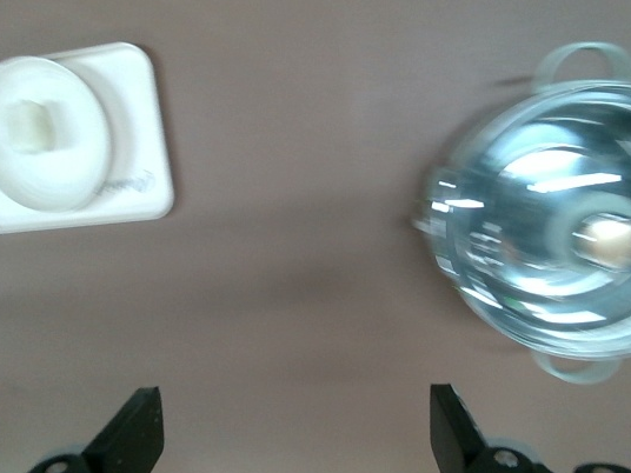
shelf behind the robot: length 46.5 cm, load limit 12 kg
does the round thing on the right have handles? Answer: Yes, two loop handles.
Report the point-to-point distance between the point at 41,373 and the point at 566,350. (Unit: m) A rough figure will do. Reply in plain English. Answer: approx 0.71 meters
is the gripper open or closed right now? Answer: The gripper is open, with its two black fingers spread apart.
How far do you reckon the point at 71,173 is from the point at 32,126 (m)? A rough figure will do. Reply in plain English. Answer: Close to 0.08 meters.
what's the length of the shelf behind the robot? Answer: The shelf behind the robot is 46.5 cm long.
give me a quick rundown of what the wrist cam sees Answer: A plain brownish surface with a white rounded-corner item at the upper left that has a round white piece on it, and a round pot-like vessel with a shiny see-through top and two loop handles on the right. Two black gripper fingers poke in from the bottom edge. The picture is a bit blurry.
